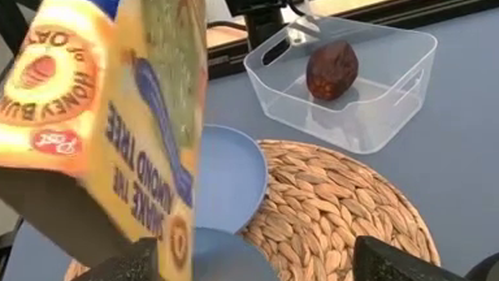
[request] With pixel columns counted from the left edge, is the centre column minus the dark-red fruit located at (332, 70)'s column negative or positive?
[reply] negative
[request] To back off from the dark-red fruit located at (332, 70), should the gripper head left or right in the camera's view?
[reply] left
